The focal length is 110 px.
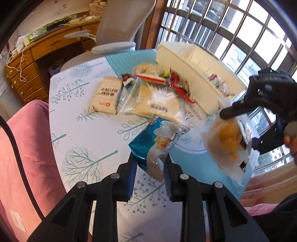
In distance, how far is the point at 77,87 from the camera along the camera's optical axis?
275mm

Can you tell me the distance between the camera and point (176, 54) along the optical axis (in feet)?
0.96

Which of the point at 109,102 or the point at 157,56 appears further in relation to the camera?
the point at 157,56

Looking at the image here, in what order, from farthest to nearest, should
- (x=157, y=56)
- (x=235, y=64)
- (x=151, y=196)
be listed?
(x=235, y=64), (x=157, y=56), (x=151, y=196)

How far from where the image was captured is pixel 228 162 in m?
0.13

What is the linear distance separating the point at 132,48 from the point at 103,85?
353 millimetres

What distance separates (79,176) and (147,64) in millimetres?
341

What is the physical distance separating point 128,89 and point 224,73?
0.41m

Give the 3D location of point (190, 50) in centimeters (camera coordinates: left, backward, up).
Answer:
(-20.8, -43.9, 36.7)

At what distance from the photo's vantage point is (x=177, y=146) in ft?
0.79

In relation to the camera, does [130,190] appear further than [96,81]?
No

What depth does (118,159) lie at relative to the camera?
20.6 cm

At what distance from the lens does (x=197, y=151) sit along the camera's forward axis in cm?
24.4

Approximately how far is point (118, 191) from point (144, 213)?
146 millimetres

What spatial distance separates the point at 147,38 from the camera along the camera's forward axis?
765 mm

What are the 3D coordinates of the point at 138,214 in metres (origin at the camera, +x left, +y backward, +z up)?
(0.017, -0.160, -0.159)

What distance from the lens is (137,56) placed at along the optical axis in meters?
0.40
